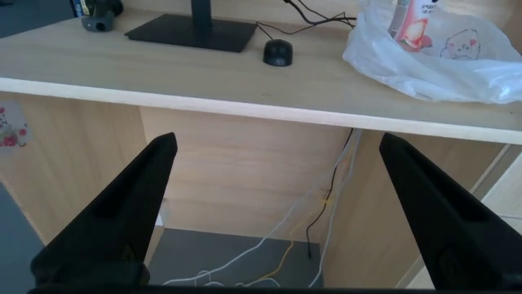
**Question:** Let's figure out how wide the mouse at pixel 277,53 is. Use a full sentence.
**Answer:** The mouse at pixel 277,53 measures 47 millimeters across.

